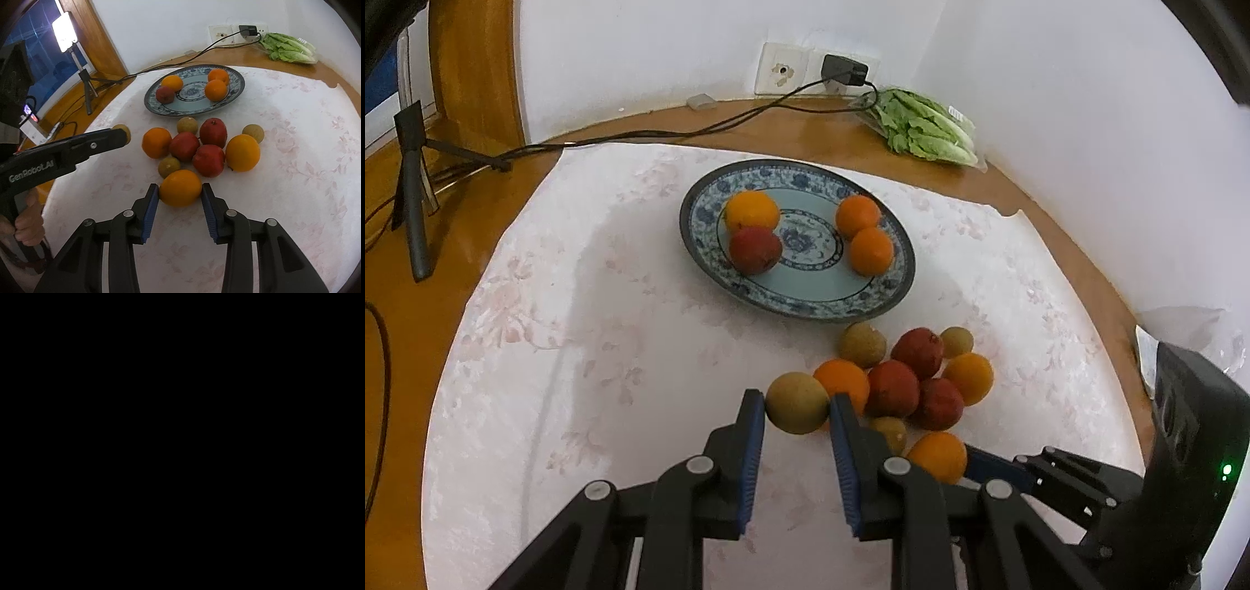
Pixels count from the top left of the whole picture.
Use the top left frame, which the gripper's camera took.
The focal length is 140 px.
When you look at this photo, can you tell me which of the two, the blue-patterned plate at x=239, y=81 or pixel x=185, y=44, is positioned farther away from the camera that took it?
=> Pixel x=185, y=44.
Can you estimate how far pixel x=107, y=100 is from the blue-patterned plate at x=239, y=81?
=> 14.3 inches.
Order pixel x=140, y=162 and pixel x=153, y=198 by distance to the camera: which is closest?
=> Pixel x=153, y=198.
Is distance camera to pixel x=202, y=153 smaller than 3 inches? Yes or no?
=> No.
